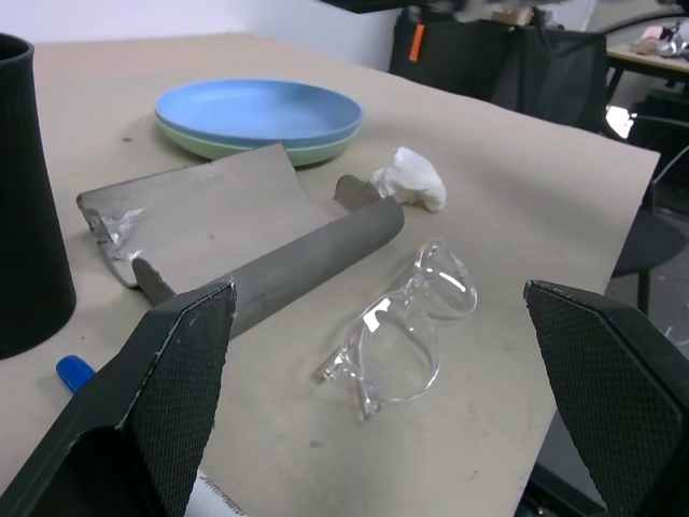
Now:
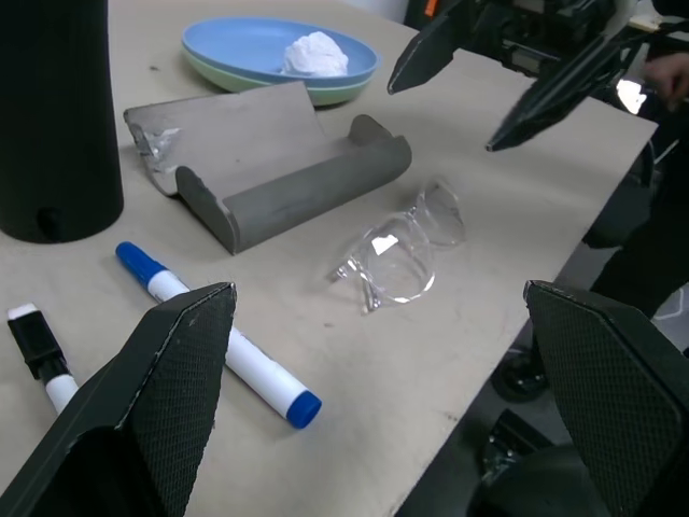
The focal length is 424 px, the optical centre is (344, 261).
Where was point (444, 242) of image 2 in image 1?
[447, 317]
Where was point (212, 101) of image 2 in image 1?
[181, 174]
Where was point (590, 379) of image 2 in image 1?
on the gripper
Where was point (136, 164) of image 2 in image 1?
[94, 252]
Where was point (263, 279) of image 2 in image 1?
[236, 387]
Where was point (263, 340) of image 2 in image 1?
[233, 476]
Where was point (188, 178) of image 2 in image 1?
[145, 270]
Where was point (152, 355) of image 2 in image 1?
on the gripper
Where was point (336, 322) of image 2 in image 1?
[325, 439]
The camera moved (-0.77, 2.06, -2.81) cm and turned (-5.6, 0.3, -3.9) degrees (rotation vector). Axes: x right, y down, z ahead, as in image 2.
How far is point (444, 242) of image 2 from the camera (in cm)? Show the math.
In image 1: (447, 317)
Lens distortion: small
Corrected for the turn = (447, 317) rotated by (5.6, -0.3, 3.9) degrees = (441, 282)
Disparity in y = 282 - 242 = 40 px
Pixels from centre = 282 - 261 = 21 px
Depth = (focal length * move down - pixels from centre * move ahead) / disparity = (424 * 2.06 - 21 * (-2.81)) / 40 = (873.44 - (-59.01)) / 40 = 932.45 / 40 = 23.3 cm
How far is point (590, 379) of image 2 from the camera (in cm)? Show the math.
In image 1: it moves with the camera, so can't triangulate
Depth: about 7.5 cm
